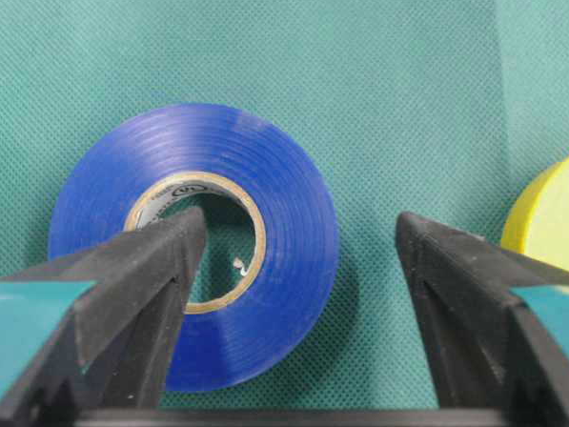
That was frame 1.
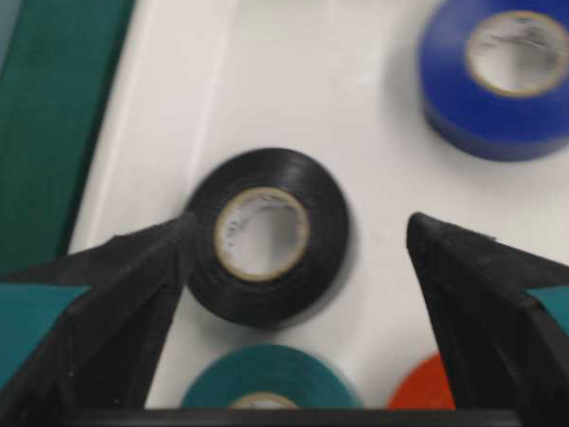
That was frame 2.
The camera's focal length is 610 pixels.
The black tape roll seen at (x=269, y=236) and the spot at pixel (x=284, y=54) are 3 inches apart.
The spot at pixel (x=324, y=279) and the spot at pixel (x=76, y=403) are 5 inches apart.
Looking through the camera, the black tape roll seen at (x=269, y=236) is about 10 inches away.
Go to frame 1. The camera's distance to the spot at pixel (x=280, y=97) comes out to 7 inches.
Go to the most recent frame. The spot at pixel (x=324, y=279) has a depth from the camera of 9 inches.
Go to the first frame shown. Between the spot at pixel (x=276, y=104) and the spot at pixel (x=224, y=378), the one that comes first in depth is the spot at pixel (x=224, y=378).
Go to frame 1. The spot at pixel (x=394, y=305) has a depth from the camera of 7 inches.
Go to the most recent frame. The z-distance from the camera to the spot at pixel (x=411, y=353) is 9 inches.
